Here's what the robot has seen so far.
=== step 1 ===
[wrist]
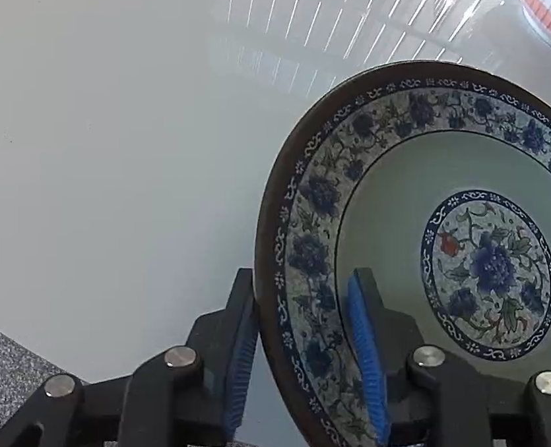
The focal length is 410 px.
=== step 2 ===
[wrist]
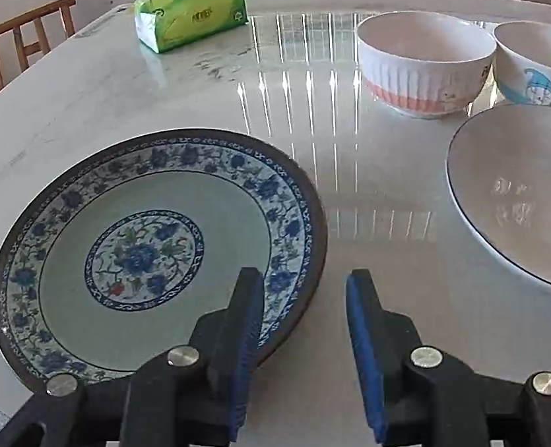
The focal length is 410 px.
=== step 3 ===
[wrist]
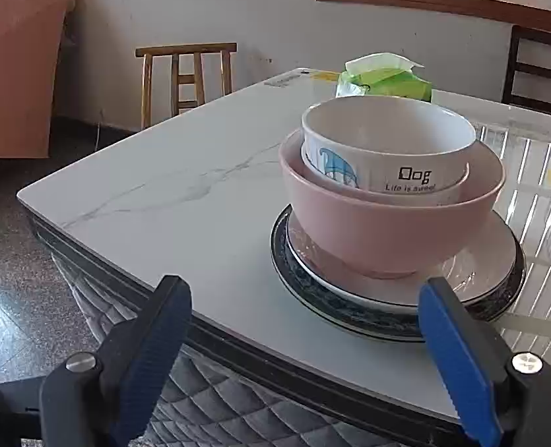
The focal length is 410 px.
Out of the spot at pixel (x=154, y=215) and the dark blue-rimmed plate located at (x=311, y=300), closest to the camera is the dark blue-rimmed plate located at (x=311, y=300).
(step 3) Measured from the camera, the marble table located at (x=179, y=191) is 0.426 meters away.
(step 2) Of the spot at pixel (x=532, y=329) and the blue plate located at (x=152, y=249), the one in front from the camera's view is the spot at pixel (x=532, y=329).
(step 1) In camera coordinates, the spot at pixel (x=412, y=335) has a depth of 0.087 meters.
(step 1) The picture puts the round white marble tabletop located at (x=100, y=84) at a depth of 0.153 meters.
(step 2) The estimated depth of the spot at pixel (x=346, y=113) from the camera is 0.317 meters.
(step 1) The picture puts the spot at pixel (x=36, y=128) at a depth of 0.141 meters.
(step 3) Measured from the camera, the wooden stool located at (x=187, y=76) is 1.494 meters away.
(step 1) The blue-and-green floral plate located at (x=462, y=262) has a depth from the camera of 0.145 meters.
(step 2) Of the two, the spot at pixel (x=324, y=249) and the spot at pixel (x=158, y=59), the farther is the spot at pixel (x=158, y=59).
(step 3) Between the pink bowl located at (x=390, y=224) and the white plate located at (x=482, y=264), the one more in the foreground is the pink bowl.
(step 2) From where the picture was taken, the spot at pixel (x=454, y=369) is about 0.075 meters away.
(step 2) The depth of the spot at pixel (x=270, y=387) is 0.172 meters.
